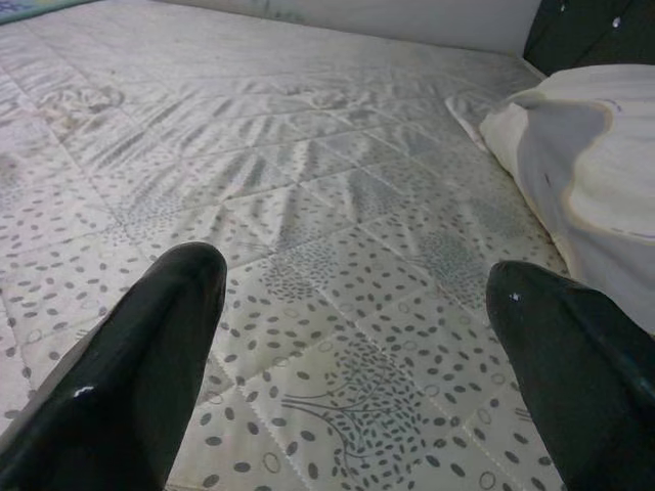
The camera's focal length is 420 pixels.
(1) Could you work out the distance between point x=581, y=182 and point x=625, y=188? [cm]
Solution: About 4.6 cm, straight-line.
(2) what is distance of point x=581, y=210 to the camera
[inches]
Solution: Point x=581, y=210 sits about 14.6 in away.
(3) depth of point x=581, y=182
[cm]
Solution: Maybe 38.4 cm.
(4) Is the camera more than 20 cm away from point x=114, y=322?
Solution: no
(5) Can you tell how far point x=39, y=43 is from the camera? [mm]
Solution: It's about 784 mm away.
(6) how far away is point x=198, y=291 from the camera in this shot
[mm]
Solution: I'd say 83 mm.
